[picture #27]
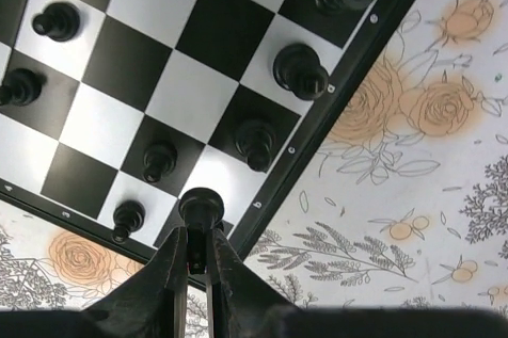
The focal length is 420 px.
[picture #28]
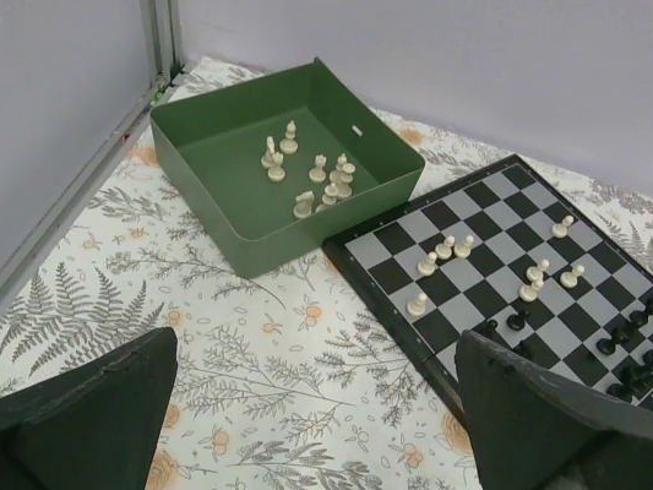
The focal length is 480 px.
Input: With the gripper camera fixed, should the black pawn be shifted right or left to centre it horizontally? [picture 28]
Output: Left
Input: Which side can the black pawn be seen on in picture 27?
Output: Left
